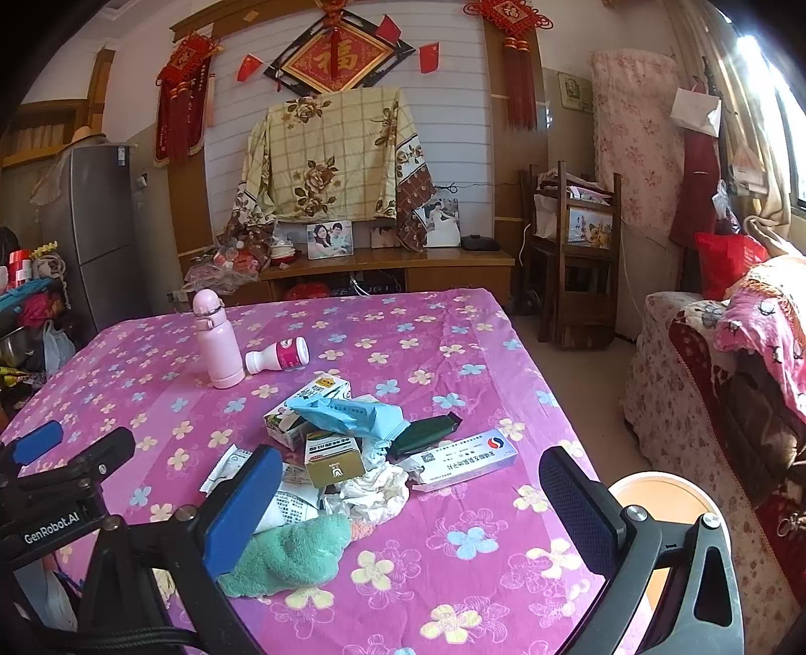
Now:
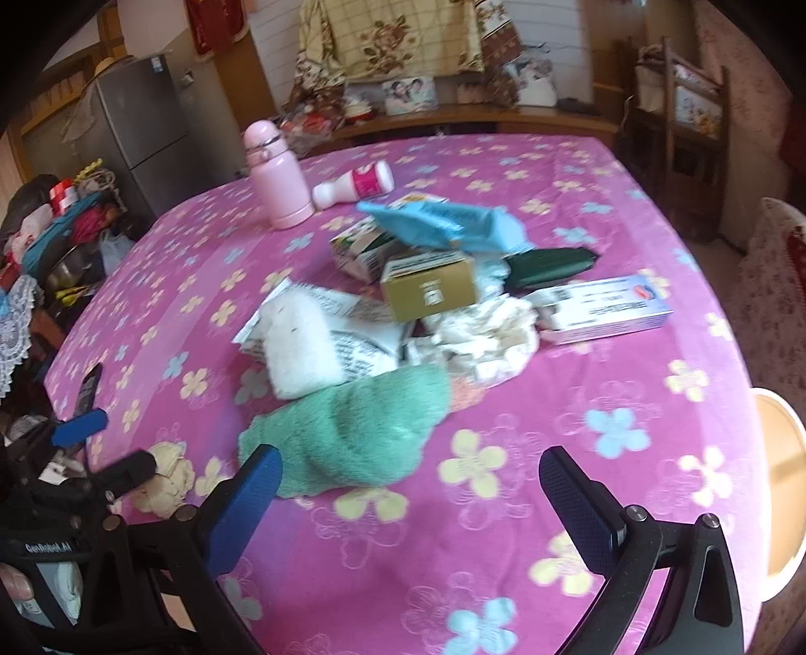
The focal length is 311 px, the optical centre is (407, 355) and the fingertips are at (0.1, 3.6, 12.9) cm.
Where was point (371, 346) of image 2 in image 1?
[299, 501]
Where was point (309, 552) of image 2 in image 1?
[272, 632]
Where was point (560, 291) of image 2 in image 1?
[427, 455]
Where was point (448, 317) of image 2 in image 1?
[348, 481]
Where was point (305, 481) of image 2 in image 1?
[266, 584]
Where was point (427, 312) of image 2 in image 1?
[334, 481]
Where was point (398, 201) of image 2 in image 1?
[313, 384]
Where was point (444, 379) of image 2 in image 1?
[346, 522]
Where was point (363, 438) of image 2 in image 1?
[302, 556]
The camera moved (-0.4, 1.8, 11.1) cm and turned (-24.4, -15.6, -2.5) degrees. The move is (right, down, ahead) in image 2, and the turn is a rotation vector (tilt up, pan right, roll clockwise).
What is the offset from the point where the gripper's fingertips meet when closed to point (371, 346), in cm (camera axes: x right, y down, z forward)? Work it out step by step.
Match in image 1: (299, 501)
Lens distortion: too large to triangulate
Depth ≈ 19.3 cm
Right of the camera = (x - centre x) * depth / focal length = (371 - 407) * 19.3 / 311 = -2.2 cm
Down from the camera = (y - centre y) * depth / focal length = (346 - 355) * 19.3 / 311 = -0.6 cm
From the fingertips = (right, down, depth) - fingertips = (-2.2, -0.6, 19.3) - (0.1, 3.6, 12.9) = (-2.3, -4.2, 6.4) cm
Between the fingers? no
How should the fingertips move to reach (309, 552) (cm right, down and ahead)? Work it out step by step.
Match in image 1: (272, 632)
Lens distortion: too large to triangulate
Depth ≈ 14.3 cm
Right of the camera ≈ -5.6 cm
Down from the camera ≈ 11.2 cm
From the fingertips = (right, down, depth) - fingertips = (-5.6, 11.2, 14.3) - (0.1, 3.6, 12.9) = (-5.7, 7.6, 1.4) cm
Between the fingers? no
